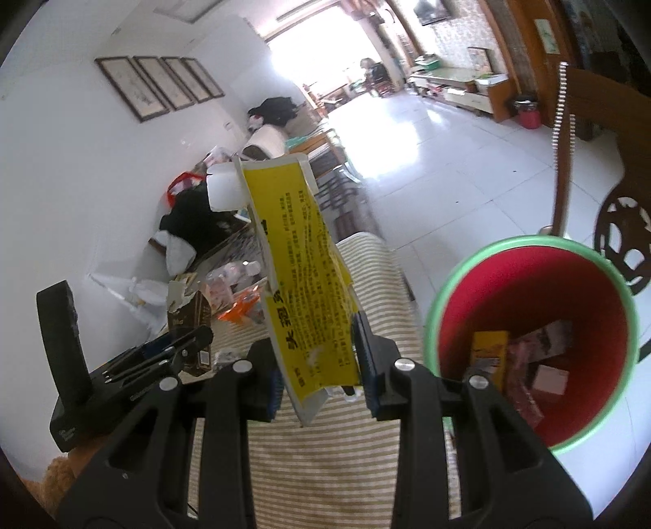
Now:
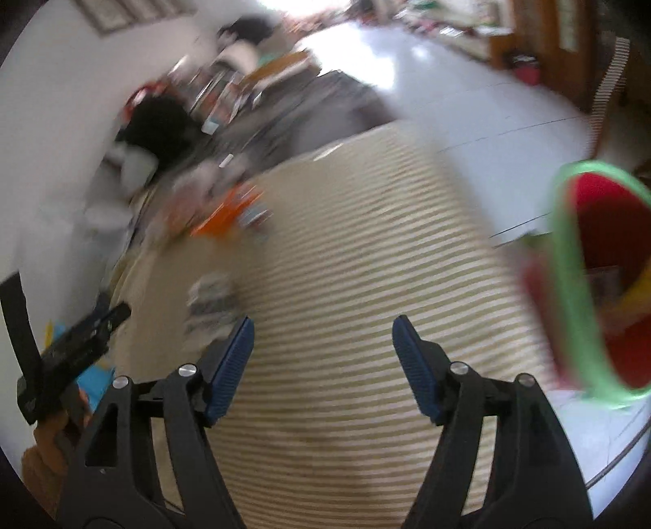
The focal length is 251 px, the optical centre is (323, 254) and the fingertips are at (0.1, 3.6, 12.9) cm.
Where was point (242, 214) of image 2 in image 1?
[252, 308]
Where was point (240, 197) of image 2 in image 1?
[251, 294]
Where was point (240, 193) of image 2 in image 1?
[252, 291]
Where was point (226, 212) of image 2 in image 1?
[242, 305]
